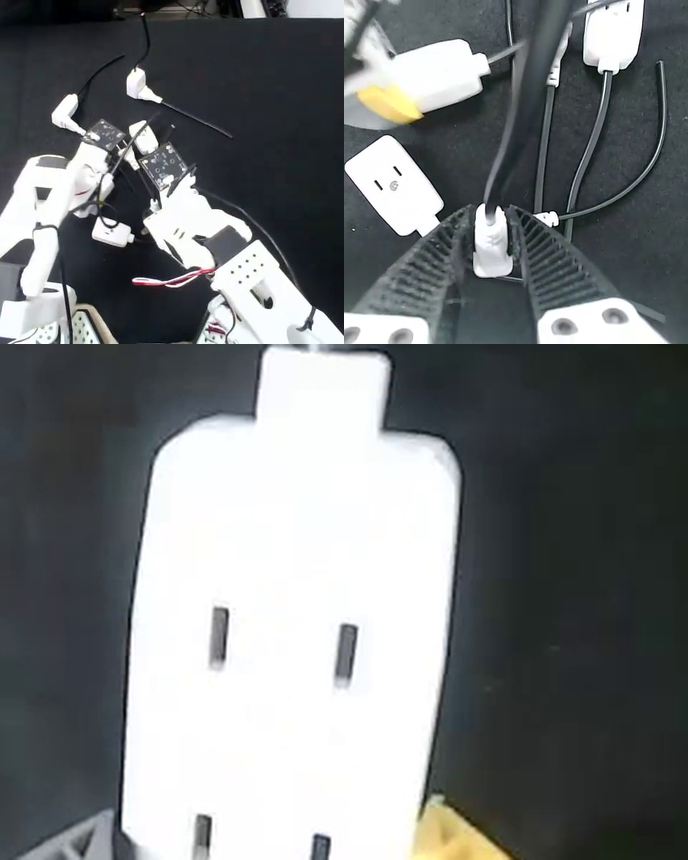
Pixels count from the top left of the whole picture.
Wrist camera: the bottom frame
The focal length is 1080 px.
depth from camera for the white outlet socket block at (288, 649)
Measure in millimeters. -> 101 mm.
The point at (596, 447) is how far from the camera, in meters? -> 0.118 m.
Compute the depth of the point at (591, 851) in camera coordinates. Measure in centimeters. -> 12.9 cm.
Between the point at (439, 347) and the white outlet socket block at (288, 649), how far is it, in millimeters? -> 36 mm.
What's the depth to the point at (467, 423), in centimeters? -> 11.6 cm.
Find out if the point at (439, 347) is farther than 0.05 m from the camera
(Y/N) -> Y.
